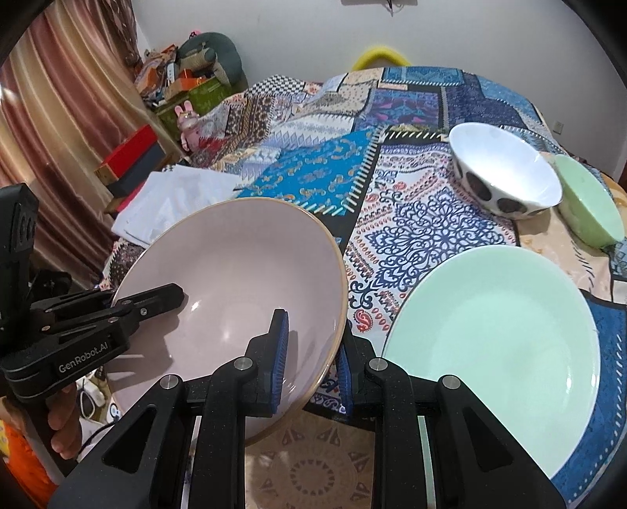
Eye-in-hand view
Q1. Estimate depth: the surface at x=447, y=157. [m]
A1. Approx. 0.242m

Q2. am i right that the surface at x=387, y=173 is further from camera than the surface at x=120, y=332
Write 1 for yes and 0 for no.
A2. 1

Q3. Which has more distance from the camera: the surface at x=474, y=342 or the surface at x=390, y=126?
A3. The surface at x=390, y=126

Q4. Could you estimate how far the surface at x=206, y=254 is from the camera in m?
A4. Approx. 0.169m

Q5. Where along the depth axis is the surface at x=304, y=286, counting from the camera in m?
A5. Approx. 0.137m

